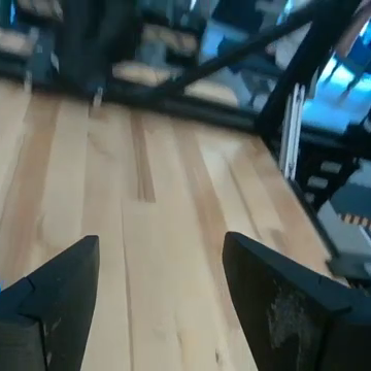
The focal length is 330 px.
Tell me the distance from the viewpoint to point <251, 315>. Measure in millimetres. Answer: It's about 90 mm away.
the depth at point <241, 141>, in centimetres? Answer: Its depth is about 60.7 cm.
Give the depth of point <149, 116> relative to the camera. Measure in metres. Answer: The camera is 0.554 m from point <149, 116>.
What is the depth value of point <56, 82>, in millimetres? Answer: It's roughly 490 mm from the lens.
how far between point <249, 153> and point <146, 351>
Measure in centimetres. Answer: The distance is about 39.3 cm.
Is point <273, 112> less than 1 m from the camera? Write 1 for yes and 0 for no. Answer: 1
